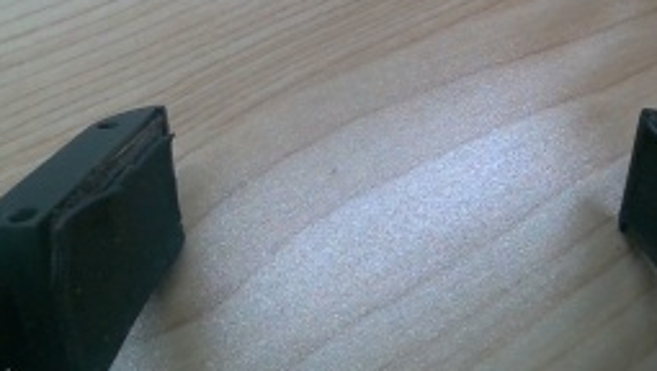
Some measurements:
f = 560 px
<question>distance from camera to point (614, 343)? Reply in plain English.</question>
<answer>124 millimeters from the camera.</answer>
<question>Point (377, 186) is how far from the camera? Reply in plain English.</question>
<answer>The depth is 139 millimeters.</answer>
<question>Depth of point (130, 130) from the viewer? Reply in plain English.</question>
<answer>That's 92 millimeters.</answer>
